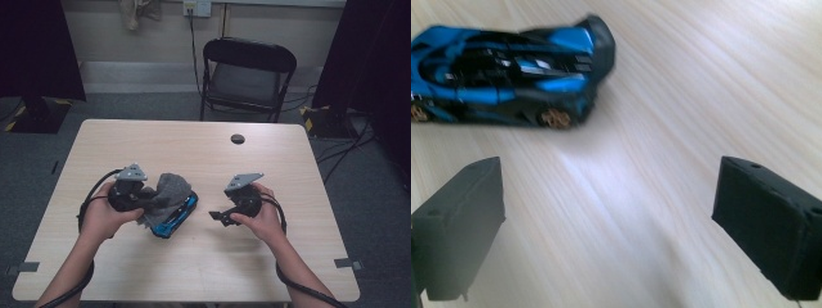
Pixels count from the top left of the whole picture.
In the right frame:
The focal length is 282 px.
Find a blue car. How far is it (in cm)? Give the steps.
Location: (495, 78)
Endpoints: (493, 32), (500, 125)
Apparent size = √((500 − 493)² + (125 − 32)²) = 93 px
Actual size ≈ 5.6 cm
Depth = focal length × actual size ÷ apparent size = 282 × 5.6 ÷ 93 = 17.0 cm
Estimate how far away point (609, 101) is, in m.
0.184
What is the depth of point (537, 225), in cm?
14.4
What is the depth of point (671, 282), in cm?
12.9
